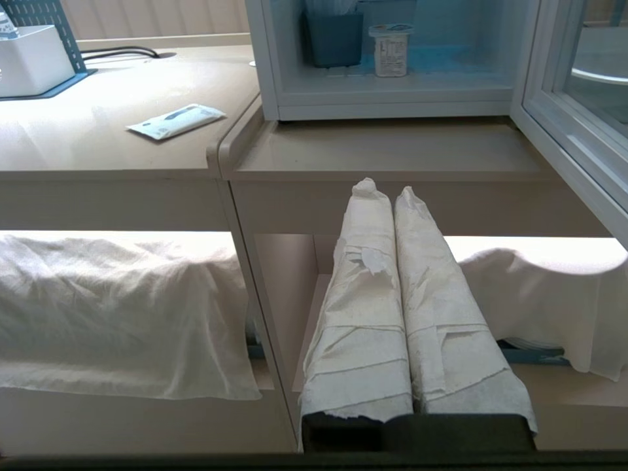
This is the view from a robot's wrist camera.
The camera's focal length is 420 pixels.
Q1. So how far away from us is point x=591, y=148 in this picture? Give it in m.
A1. ~0.384 metres

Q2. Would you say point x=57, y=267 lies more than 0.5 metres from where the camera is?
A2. Yes

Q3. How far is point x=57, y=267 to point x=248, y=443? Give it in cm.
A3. ~57.2 centimetres

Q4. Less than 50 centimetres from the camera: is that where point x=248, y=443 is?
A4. No

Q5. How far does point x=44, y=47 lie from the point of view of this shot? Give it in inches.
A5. ~35.3 inches

